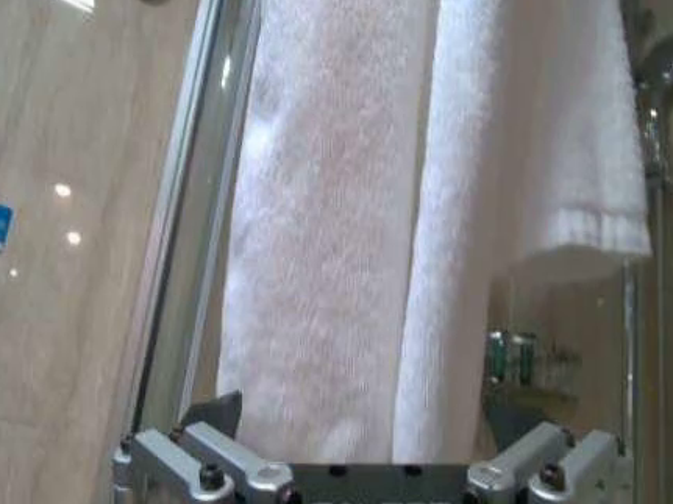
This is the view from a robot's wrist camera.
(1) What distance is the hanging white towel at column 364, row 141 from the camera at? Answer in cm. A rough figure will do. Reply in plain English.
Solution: It's about 28 centimetres away.
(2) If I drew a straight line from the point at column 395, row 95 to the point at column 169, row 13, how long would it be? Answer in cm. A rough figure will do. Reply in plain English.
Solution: Best guess: 91 centimetres.
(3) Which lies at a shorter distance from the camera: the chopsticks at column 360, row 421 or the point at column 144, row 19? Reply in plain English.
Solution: The camera can't see the chopsticks from here.
